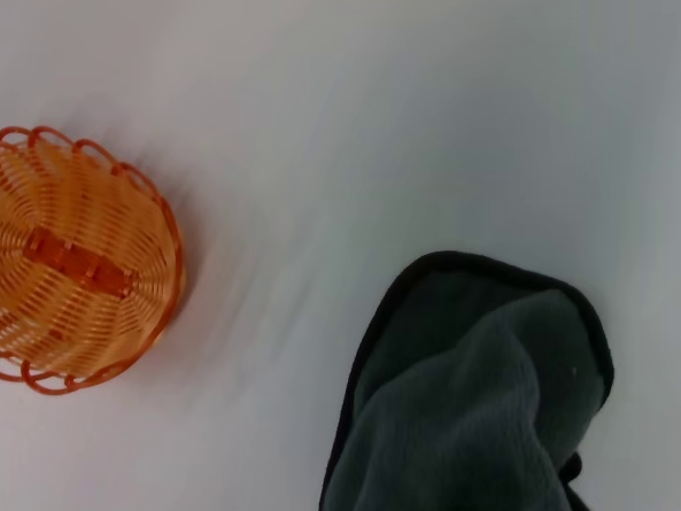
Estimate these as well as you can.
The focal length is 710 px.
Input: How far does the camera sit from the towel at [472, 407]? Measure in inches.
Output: 10.6 inches.
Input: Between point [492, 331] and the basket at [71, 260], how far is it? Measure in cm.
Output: 21.6 centimetres.
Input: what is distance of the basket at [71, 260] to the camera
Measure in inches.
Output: 14.5 inches.
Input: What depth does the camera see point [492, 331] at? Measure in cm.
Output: 29.3 centimetres.
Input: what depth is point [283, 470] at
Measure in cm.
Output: 36.1 centimetres.
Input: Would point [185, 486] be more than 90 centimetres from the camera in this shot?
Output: No.
